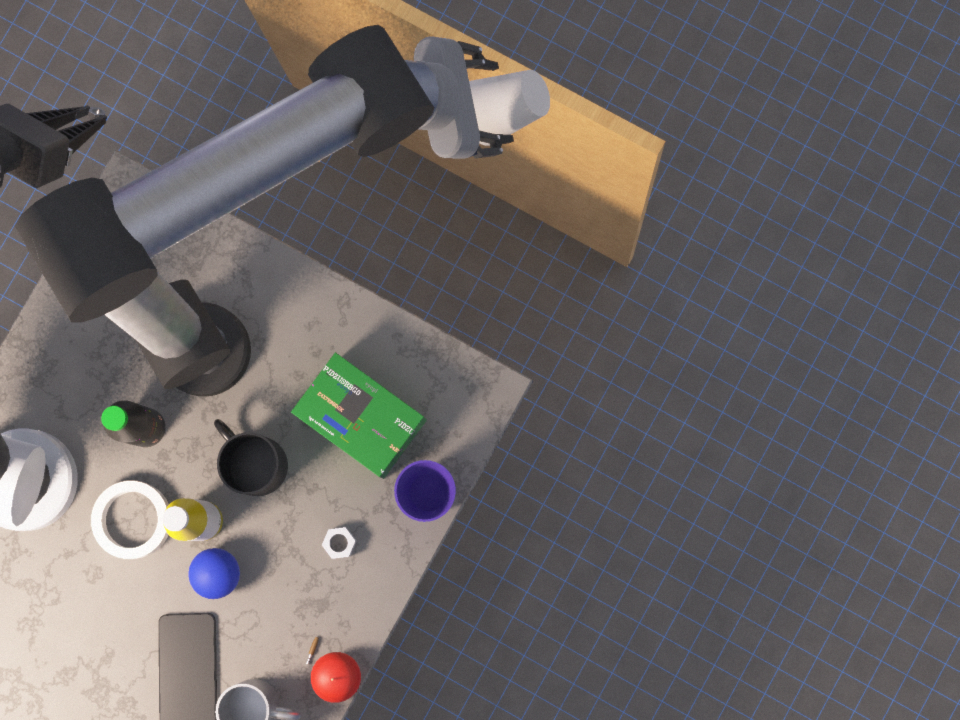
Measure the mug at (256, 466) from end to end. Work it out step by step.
Real span ≈ 9.3 cm
Edge pixels: (219, 452), (285, 477)
Span in pixels = √((285 − 219)² + (477 − 452)²) = 71 px
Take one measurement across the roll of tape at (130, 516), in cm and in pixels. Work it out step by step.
Real span ≈ 10.1 cm
Edge pixels: (130, 481), (130, 558)
Span in pixels = 558 − 481 = 77 px
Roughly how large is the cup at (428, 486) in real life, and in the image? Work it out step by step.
Real span ≈ 7.9 cm
Edge pixels: (403, 512), (446, 469)
Span in pixels = √((446 − 403)² + (512 − 469)²) = 61 px
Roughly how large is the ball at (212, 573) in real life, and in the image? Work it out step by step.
Real span ≈ 6.5 cm
Edge pixels: (188, 573), (239, 573)
Span in pixels = 239 − 188 = 51 px
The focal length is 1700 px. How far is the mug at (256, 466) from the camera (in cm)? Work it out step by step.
Distance from the camera = focal length × real span ÷ span in pixels = 1700 × 9.3 ÷ 71 = 222.7 cm
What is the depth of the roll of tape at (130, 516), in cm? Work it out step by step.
Distance from the camera = focal length × real span ÷ span in pixels = 1700 × 10.1 ÷ 77 = 223.0 cm
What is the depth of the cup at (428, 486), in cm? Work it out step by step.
Distance from the camera = focal length × real span ÷ span in pixels = 1700 × 7.9 ÷ 61 = 220.2 cm
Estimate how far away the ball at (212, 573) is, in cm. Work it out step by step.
Distance from the camera = focal length × real span ÷ span in pixels = 1700 × 6.5 ÷ 51 = 216.7 cm
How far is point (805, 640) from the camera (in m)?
2.869
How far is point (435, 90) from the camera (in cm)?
182.5
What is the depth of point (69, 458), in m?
2.257
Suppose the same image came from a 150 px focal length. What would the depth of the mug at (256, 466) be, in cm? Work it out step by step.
Distance from the camera = focal length × real span ÷ span in pixels = 150 × 9.3 ÷ 71 = 19.6 cm
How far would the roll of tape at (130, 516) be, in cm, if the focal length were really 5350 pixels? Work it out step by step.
Distance from the camera = focal length × real span ÷ span in pixels = 5350 × 10.1 ÷ 77 = 701.8 cm
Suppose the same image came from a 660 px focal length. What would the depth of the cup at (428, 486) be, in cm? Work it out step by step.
Distance from the camera = focal length × real span ÷ span in pixels = 660 × 7.9 ÷ 61 = 85.5 cm
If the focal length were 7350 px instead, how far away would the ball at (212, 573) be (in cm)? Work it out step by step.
Distance from the camera = focal length × real span ÷ span in pixels = 7350 × 6.5 ÷ 51 = 936.8 cm
